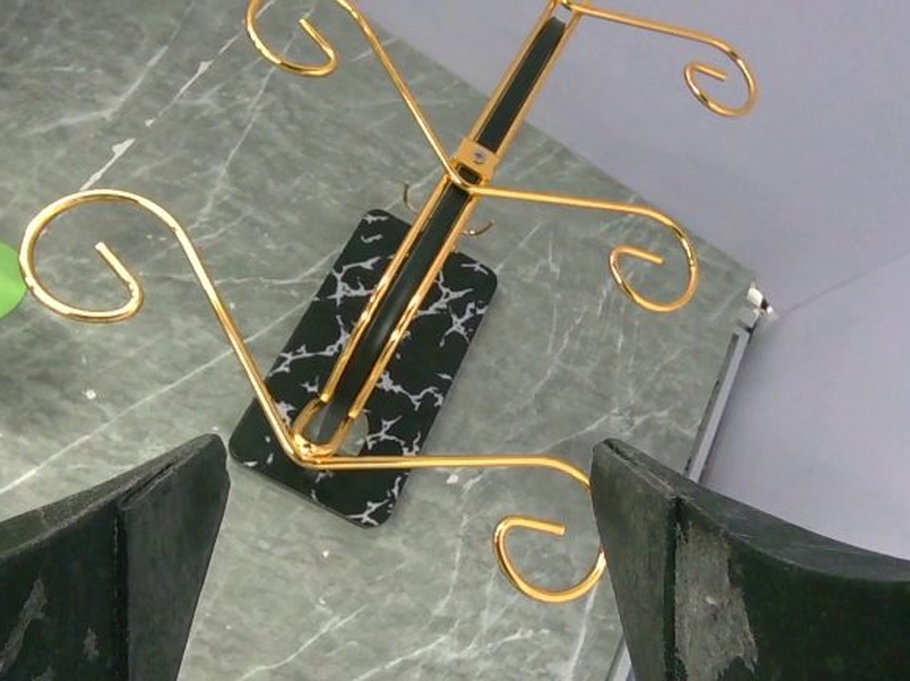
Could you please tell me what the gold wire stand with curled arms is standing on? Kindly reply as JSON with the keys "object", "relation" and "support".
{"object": "gold wire stand", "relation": "on", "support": "grey-green surface"}

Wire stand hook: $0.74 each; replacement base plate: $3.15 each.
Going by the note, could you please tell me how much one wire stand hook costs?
$0.74 each

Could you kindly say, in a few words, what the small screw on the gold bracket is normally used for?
Fastening parts together

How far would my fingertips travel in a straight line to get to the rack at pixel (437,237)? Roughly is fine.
15 cm

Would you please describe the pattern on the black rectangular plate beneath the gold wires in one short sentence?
It has jagged, pale, branching lines like marble veins.

